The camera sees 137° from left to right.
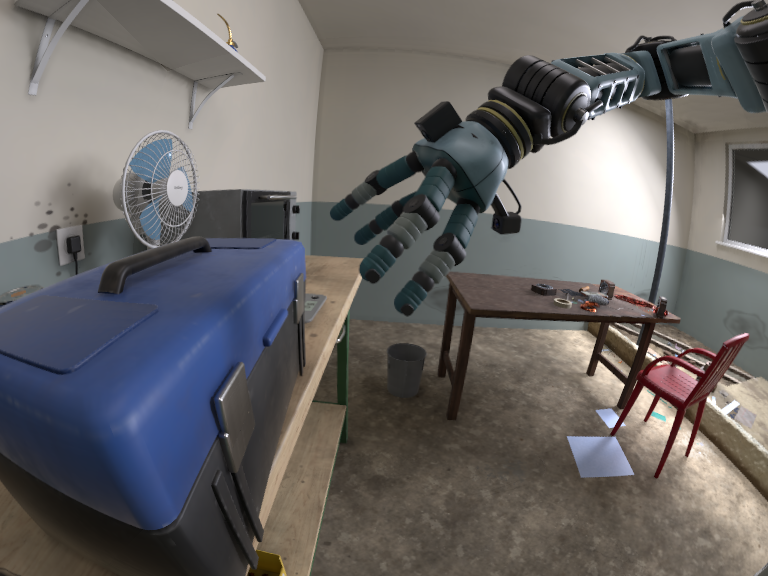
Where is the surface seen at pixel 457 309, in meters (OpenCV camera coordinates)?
(0.704, 0.206, 3.016)

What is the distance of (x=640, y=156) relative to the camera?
2489mm

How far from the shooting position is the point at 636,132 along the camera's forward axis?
2.42 meters

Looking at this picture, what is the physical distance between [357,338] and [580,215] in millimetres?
2453

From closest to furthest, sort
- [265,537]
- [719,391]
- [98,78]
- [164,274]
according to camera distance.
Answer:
[164,274], [98,78], [265,537], [719,391]

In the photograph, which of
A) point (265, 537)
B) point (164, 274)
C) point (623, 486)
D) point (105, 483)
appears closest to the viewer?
point (105, 483)

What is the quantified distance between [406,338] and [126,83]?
2552mm

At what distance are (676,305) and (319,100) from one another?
4.75 m

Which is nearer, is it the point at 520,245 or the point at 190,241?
the point at 190,241

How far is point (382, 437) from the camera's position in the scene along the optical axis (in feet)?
4.96

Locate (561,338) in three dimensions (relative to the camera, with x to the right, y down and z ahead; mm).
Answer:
(1761, 501, 2824)

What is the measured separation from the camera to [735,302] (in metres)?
1.92

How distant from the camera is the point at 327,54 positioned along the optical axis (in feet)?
7.87

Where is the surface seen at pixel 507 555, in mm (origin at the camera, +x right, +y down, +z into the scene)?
(453, 981, 825)

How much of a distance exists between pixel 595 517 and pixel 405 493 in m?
0.86

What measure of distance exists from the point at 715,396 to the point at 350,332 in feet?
10.27

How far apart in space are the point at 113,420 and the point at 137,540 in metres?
0.07

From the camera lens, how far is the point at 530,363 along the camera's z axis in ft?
7.65

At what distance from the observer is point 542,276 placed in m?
2.90

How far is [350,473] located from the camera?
125.5 centimetres

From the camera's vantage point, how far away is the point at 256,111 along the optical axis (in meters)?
1.41

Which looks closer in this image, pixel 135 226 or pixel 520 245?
pixel 135 226

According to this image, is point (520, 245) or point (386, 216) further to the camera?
point (520, 245)
